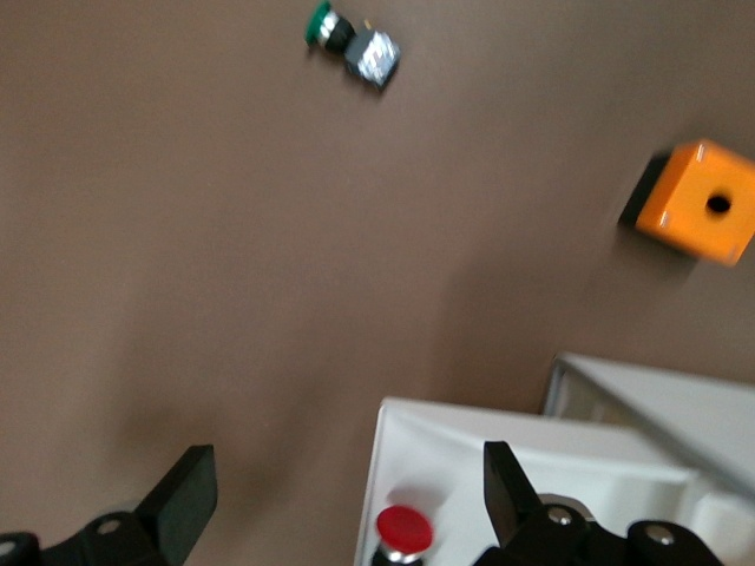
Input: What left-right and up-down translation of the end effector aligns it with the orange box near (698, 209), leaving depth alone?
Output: 27 centimeters right, then 10 centimeters up
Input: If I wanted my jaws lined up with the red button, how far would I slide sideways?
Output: 3 centimeters right
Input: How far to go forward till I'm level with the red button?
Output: 13 centimeters
